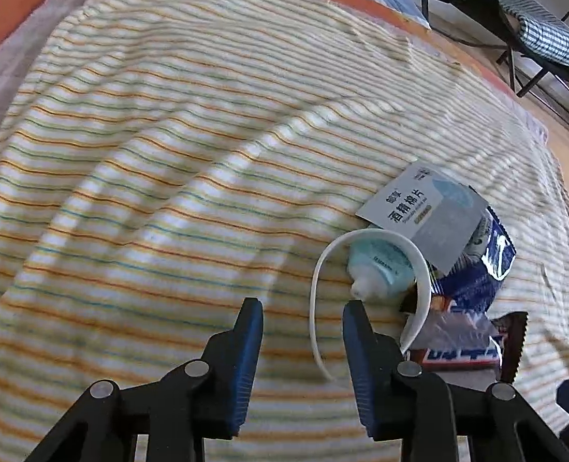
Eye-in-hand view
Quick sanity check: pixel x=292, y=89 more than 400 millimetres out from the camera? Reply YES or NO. NO
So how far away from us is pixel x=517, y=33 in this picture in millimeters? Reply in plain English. 624 millimetres or so.
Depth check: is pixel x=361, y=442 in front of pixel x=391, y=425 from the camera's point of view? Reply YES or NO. NO
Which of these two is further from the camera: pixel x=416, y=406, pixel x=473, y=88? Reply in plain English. Pixel x=473, y=88 is farther.
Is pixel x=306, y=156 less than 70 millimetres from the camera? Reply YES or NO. NO
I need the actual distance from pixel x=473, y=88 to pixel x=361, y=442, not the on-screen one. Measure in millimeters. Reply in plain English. Approximately 362 millimetres.
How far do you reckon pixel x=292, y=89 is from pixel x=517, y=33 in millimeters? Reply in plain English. Around 958 millimetres.
